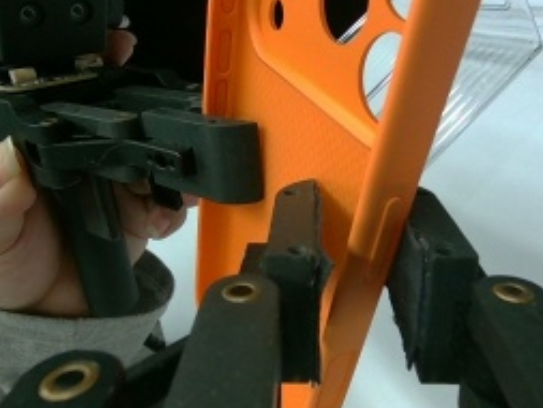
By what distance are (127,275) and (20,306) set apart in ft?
0.154

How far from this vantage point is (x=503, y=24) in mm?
350

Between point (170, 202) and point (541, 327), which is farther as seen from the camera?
point (170, 202)

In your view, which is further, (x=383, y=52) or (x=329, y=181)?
(x=383, y=52)

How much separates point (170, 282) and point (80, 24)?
0.146m

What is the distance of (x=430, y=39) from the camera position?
6.2cm

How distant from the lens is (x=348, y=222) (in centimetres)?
9.0

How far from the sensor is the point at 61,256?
0.223 m

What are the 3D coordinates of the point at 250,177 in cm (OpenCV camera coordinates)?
(-0.6, -0.8, 13.5)

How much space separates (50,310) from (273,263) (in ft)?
0.632

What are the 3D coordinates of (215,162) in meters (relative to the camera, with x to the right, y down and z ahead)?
(-0.015, -0.012, 0.131)

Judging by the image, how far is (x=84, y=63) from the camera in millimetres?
198

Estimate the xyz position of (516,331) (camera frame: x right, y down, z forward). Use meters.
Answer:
(0.032, 0.017, 0.058)

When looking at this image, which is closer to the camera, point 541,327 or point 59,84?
point 541,327

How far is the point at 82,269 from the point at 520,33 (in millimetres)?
334

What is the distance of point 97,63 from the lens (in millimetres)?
203

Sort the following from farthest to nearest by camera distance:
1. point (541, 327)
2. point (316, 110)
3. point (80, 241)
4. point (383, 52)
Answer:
point (383, 52)
point (80, 241)
point (316, 110)
point (541, 327)

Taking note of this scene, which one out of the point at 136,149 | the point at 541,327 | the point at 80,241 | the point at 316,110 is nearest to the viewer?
the point at 541,327

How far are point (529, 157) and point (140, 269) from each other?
0.234m

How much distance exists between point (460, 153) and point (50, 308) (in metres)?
0.254

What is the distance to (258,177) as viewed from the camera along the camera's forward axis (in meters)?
0.138

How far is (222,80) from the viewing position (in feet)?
0.490

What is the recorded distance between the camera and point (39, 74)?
0.189 metres
